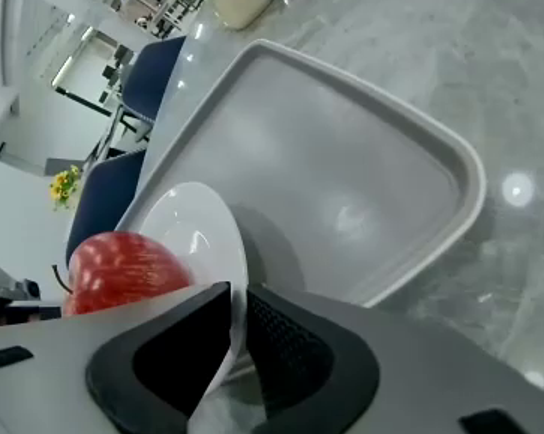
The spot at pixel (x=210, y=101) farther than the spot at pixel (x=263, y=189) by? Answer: 5.5 centimetres
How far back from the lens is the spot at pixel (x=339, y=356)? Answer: 6.1 centimetres
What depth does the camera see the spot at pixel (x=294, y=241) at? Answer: 15.7 centimetres
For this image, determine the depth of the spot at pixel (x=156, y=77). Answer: 52.5 centimetres
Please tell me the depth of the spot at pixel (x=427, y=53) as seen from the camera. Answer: 12.4 centimetres
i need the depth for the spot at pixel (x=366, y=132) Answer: 13.3 centimetres
